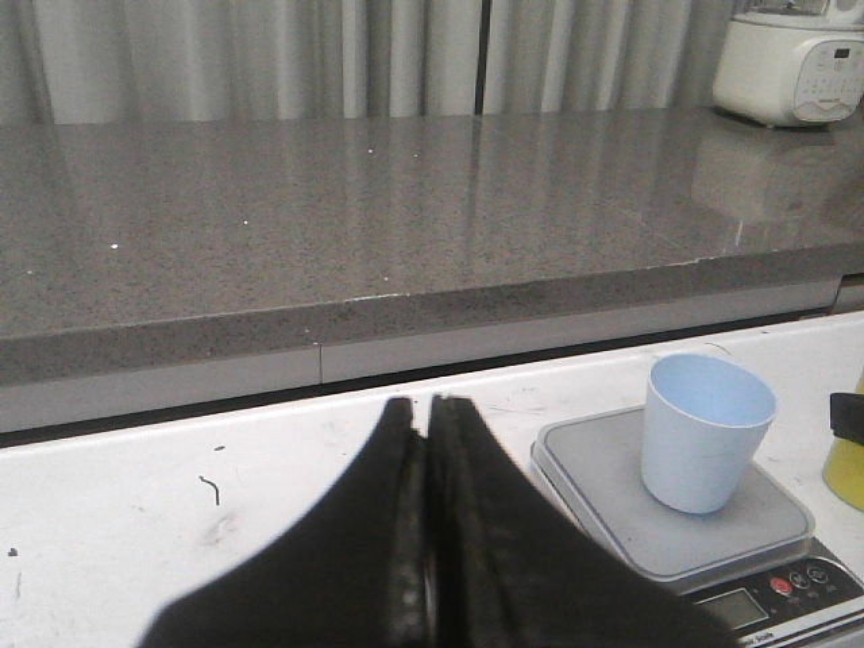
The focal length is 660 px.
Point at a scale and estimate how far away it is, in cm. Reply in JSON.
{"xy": [748, 560], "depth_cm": 41.0}
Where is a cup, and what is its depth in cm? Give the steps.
Position in the image: (709, 408)
Endpoints: (659, 500), (728, 361)
Apparent size = √((728 − 659)² + (500 − 361)²) = 155 px
True size ≈ 10.2 cm
Depth = focal length × true size / apparent size = 660 × 10.2 / 155 = 43.4 cm
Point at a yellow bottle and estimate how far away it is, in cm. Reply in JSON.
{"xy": [844, 465], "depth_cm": 50.7}
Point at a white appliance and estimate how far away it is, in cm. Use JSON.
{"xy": [790, 70], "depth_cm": 110.5}
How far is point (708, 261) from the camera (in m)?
0.66
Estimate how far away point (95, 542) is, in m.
0.44
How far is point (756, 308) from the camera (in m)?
0.73
